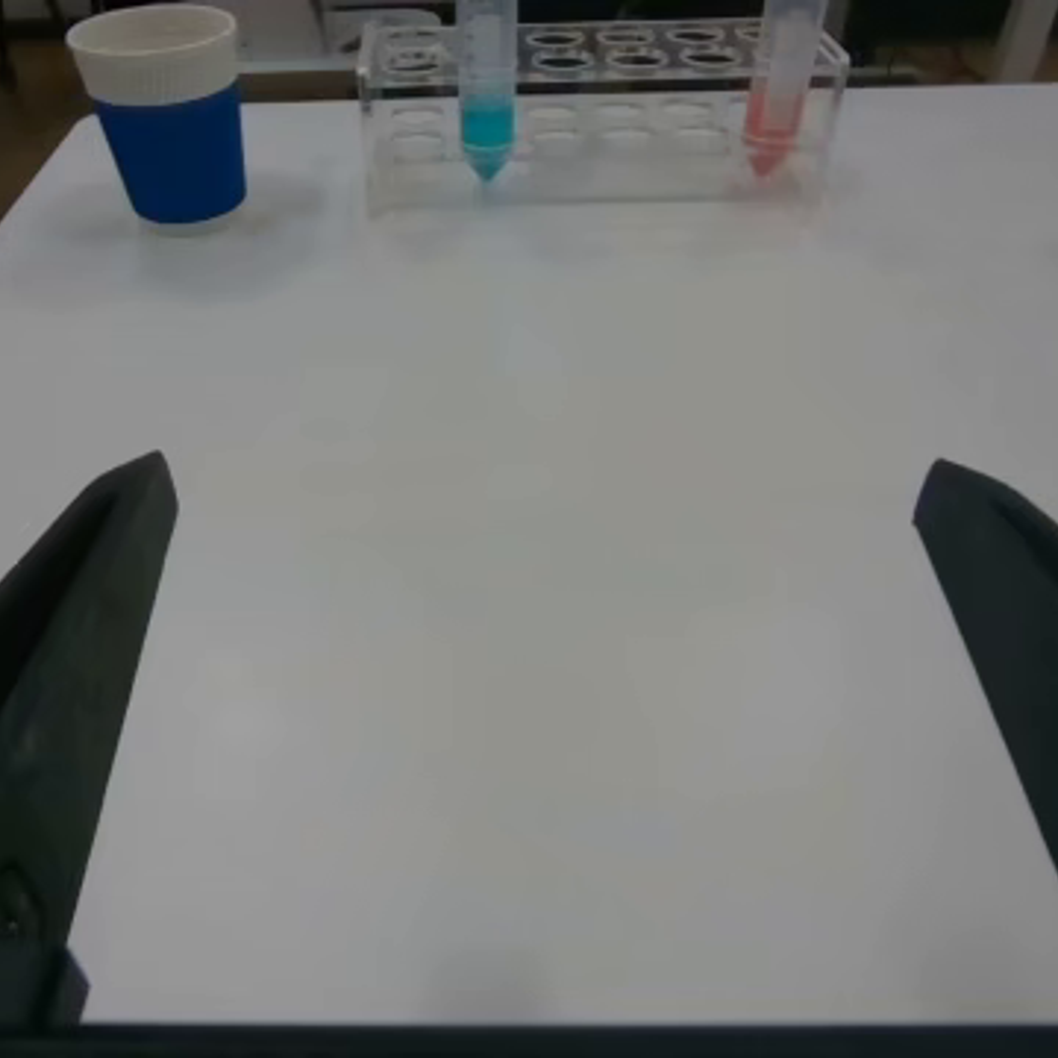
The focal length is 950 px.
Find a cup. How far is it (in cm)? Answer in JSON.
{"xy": [157, 54], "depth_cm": 41.5}
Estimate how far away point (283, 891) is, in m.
0.23
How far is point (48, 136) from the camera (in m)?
2.48
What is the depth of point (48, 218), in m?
0.50
